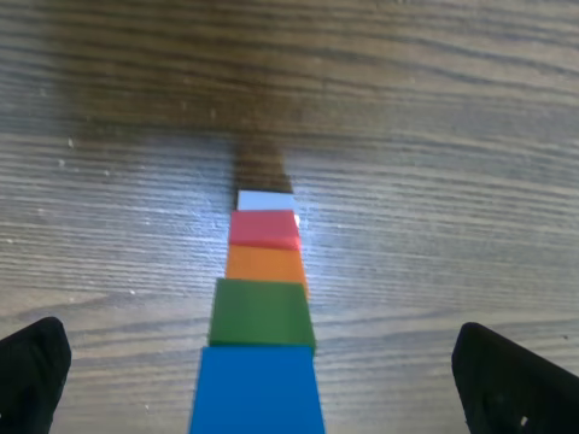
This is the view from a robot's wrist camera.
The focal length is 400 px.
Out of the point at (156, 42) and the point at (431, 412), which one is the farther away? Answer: Farther: the point at (431, 412)
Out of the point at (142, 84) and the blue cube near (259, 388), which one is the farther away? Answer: Farther: the point at (142, 84)
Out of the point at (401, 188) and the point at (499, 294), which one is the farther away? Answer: Farther: the point at (499, 294)
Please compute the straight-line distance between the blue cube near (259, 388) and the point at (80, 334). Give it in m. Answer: Roughly 0.171 metres in a straight line.
